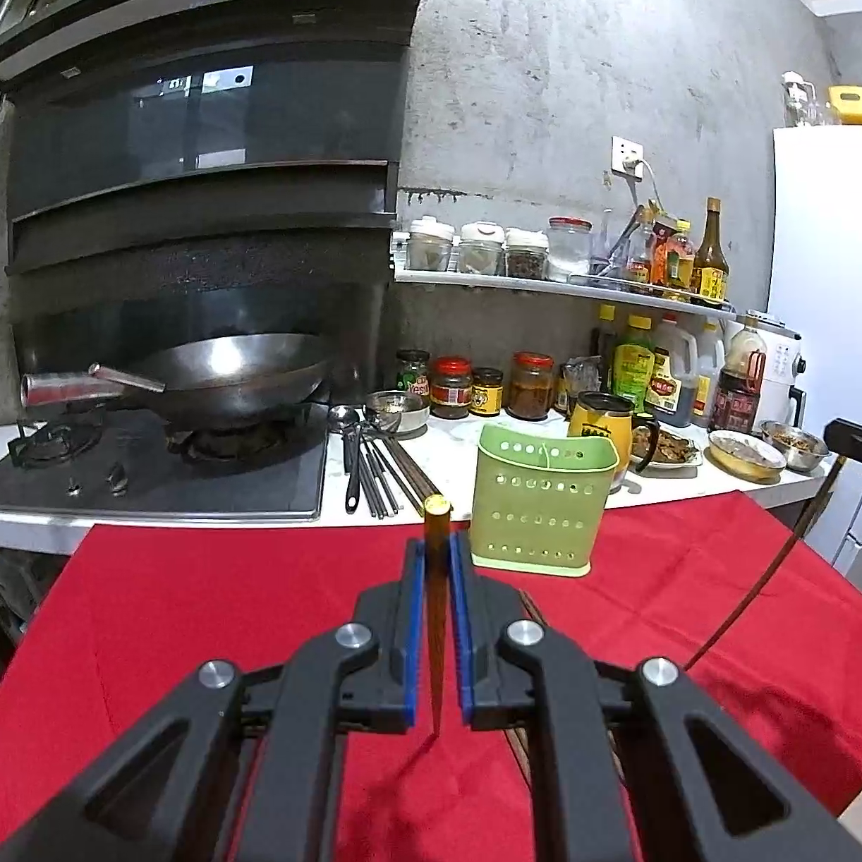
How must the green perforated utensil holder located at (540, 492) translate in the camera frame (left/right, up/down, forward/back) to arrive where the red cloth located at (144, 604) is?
0.387 m to the left; 0.111 m down; 0.067 m back
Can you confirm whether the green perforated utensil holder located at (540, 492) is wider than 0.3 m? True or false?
false
